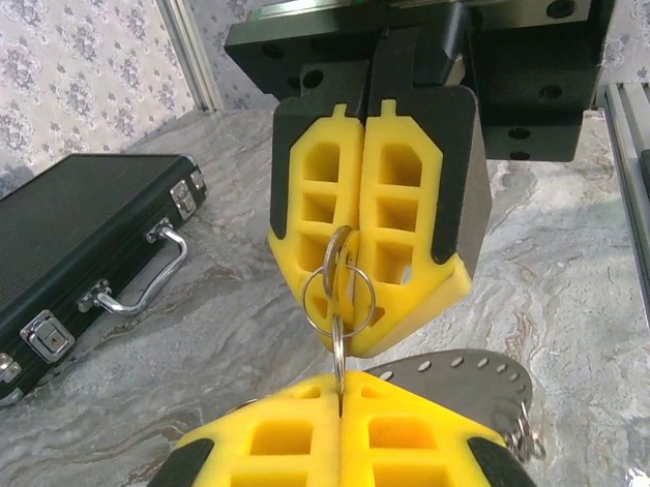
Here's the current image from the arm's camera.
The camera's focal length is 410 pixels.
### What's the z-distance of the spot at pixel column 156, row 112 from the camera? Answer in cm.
77.4 centimeters

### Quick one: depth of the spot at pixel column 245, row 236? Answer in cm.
44.1 centimeters

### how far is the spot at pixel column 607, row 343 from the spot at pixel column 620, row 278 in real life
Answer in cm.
6.9 centimeters

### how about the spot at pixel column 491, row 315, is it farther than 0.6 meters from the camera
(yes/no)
No

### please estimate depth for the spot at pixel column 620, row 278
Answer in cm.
31.0 centimeters

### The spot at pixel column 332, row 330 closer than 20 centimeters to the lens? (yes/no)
Yes

